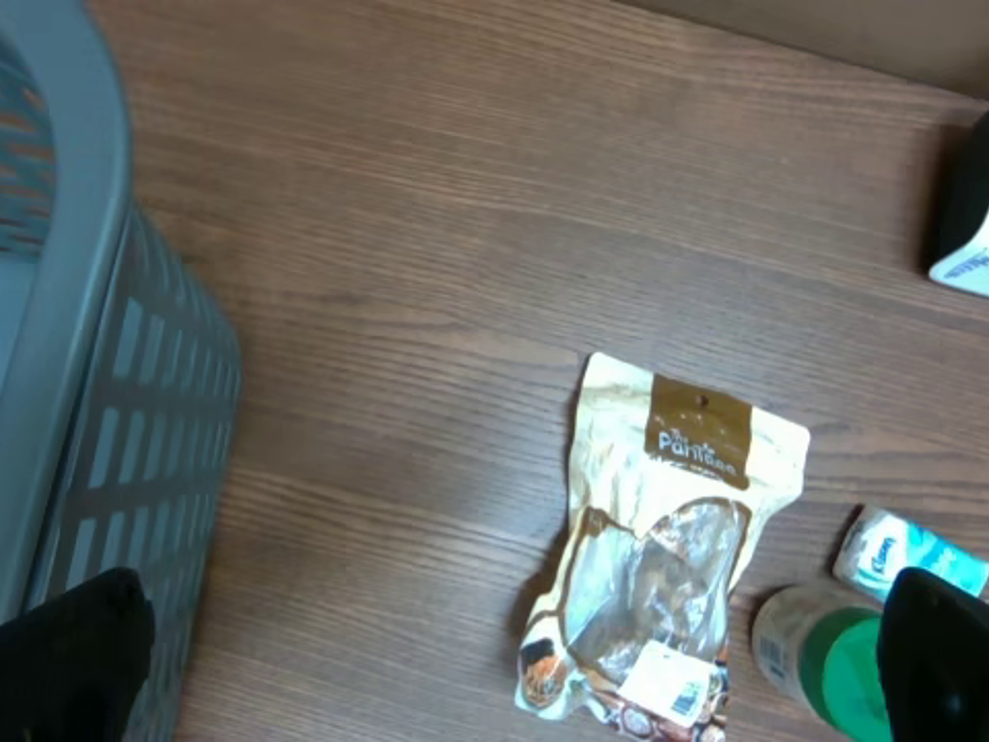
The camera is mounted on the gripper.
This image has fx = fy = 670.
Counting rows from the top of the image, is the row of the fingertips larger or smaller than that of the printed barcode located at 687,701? Smaller
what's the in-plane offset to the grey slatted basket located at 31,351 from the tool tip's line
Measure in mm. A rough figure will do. Left by 104 mm; up by 9 mm
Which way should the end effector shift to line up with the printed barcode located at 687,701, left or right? Right
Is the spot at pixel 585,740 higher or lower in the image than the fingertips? Lower
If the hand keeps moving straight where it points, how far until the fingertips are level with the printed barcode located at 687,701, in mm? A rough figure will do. 194 mm
